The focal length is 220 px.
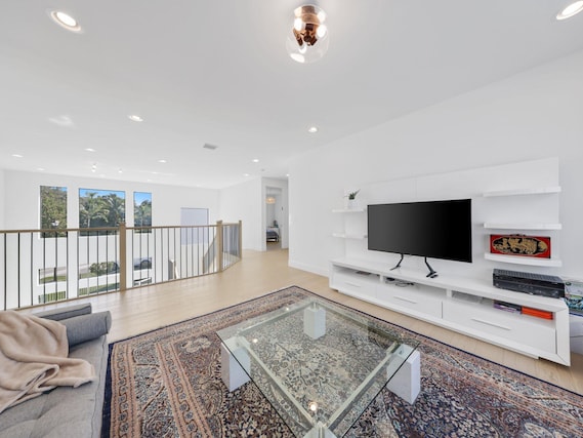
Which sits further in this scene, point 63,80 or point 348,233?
point 348,233

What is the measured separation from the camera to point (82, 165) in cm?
565

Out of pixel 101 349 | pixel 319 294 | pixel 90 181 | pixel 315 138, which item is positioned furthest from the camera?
pixel 90 181

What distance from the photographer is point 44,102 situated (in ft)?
8.56

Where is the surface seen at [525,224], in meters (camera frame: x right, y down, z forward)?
(2.18, 0.05, 1.97)

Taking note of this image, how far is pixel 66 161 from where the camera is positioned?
5.22 meters

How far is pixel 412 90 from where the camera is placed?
237 cm

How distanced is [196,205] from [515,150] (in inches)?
384

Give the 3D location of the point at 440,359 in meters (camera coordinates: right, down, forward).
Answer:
(1.23, 1.16, 1.76)

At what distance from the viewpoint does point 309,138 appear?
12.6ft

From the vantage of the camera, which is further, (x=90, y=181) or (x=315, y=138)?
(x=90, y=181)

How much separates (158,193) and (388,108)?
8701mm

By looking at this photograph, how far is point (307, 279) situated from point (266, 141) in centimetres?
263

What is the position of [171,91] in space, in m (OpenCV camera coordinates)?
(-1.31, -1.39, 2.39)

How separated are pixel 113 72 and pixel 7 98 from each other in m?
1.63

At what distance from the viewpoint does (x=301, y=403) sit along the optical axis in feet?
3.71

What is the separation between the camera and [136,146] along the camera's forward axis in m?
4.17

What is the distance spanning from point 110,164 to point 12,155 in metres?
1.57

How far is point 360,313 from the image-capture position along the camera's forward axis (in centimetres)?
255

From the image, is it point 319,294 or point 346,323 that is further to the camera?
point 319,294

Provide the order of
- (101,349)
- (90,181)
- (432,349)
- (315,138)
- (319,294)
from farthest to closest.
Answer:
(90,181) → (315,138) → (319,294) → (432,349) → (101,349)

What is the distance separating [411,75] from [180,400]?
3.32m

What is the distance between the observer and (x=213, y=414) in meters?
1.33
